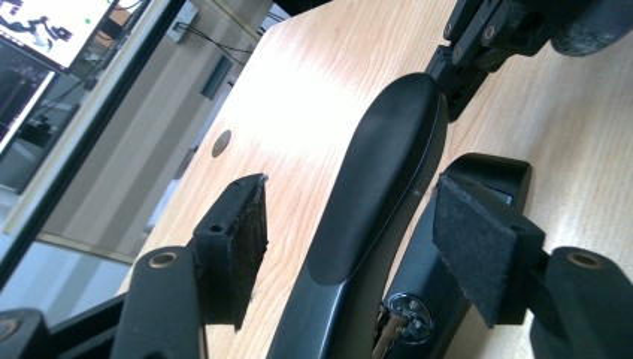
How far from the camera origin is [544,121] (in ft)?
0.622

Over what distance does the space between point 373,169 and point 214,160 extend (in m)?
0.411

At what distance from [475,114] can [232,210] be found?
20.1cm

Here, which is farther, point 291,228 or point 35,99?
point 35,99

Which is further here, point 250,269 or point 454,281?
point 454,281

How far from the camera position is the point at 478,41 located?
13.6cm

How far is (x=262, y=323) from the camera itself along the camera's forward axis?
0.273 metres

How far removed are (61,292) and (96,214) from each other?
30.8cm

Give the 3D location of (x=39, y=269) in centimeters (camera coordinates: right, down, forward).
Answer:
(-101.2, 33.0, 117.1)

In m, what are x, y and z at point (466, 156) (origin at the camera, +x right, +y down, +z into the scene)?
(0.094, -0.014, 0.203)

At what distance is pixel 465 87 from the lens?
15.9cm

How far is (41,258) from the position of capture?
45.94 inches

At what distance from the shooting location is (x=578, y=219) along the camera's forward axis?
15.8 centimetres

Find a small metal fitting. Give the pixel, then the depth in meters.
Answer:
[403, 317], 0.176 meters

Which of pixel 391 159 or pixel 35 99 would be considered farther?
pixel 35 99

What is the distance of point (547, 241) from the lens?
0.163m

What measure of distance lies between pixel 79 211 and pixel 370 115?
147.5 centimetres

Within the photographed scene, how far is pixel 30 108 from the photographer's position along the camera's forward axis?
141.5cm
